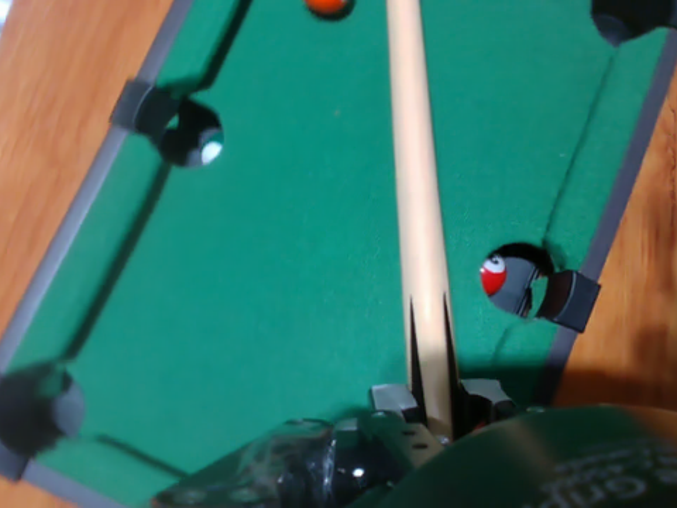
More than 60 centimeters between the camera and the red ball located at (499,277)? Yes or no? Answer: no
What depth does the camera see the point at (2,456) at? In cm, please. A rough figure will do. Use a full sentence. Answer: The distance from the camera to the point at (2,456) is 26 centimeters.
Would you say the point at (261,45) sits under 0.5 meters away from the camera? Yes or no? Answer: yes
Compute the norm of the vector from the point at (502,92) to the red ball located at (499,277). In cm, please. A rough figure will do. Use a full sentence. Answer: Going straight from the point at (502,92) to the red ball located at (499,277) covers 9 centimeters.
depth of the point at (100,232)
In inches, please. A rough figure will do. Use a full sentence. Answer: The point at (100,232) sits 11 inches from the camera.
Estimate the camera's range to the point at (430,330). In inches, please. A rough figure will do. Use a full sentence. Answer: Along the camera's viewing axis, the point at (430,330) is 7 inches out.
